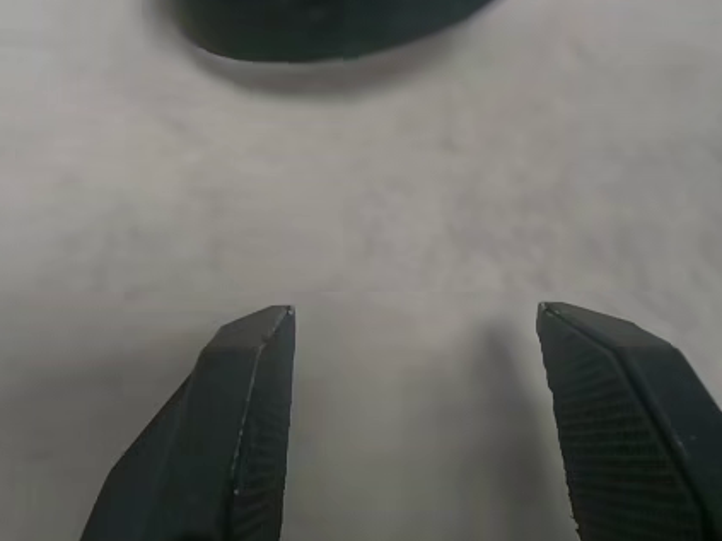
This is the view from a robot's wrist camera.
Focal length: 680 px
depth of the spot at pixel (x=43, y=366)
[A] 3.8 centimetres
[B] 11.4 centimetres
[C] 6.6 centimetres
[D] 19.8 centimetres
B

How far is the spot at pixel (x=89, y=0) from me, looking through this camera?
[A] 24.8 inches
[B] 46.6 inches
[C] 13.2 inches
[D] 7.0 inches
D

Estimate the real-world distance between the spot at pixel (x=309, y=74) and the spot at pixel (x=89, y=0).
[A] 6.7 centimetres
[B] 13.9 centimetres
A

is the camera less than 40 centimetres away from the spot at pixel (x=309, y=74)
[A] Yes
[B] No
A

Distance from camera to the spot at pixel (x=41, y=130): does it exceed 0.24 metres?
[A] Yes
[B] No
B

